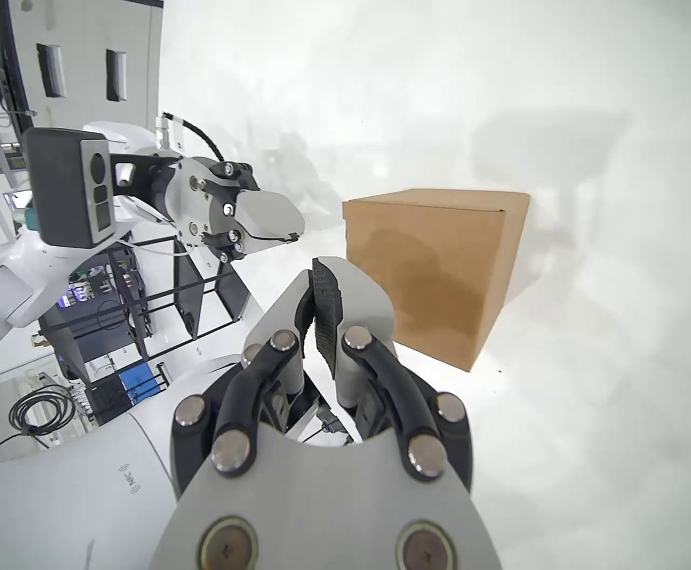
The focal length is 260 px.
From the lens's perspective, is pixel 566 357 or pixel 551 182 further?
pixel 566 357

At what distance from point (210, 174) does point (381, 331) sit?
0.625 ft

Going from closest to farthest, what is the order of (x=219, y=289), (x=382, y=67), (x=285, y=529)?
(x=285, y=529)
(x=382, y=67)
(x=219, y=289)

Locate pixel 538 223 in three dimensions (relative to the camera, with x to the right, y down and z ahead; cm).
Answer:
(12.8, -3.3, 15.6)

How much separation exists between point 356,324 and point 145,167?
0.248m

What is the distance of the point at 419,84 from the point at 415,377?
19.8 cm

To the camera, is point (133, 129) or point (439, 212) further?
point (133, 129)

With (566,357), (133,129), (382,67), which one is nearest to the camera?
(566,357)

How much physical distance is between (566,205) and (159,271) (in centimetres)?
407.4

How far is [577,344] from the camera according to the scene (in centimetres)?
15.9

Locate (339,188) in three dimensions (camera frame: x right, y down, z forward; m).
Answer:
(0.004, -0.087, 0.254)

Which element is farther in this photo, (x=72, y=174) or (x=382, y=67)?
(x=382, y=67)

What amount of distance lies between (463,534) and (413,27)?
0.256 m

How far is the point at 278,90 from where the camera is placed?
268mm

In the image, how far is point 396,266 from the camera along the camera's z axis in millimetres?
139

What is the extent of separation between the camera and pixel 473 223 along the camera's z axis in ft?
0.351

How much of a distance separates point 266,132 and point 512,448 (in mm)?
404

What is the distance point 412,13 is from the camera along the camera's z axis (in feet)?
0.540

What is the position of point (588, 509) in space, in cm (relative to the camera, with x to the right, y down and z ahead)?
(20.5, 18.7, 17.7)

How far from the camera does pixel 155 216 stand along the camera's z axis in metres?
0.246

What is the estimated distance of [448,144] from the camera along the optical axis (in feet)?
0.583

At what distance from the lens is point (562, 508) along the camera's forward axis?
19.2 centimetres

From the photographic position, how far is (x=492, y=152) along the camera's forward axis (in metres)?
0.162
